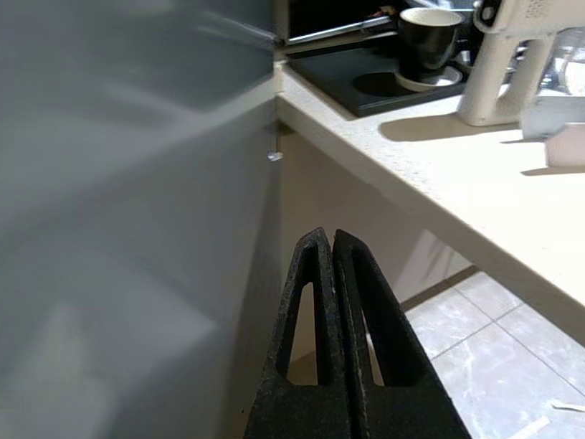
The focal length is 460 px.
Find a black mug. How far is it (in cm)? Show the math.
Location: (428, 26)
Endpoints: (402, 45), (456, 45)
Size in pixels = 456 − 402 = 54 px
Real size ≈ 8.0 cm
Distance = focal length × real size / size in pixels = 460 × 8.0 / 54 = 68.1 cm
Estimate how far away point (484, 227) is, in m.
0.50
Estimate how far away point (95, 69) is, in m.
0.50
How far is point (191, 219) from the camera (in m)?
0.69
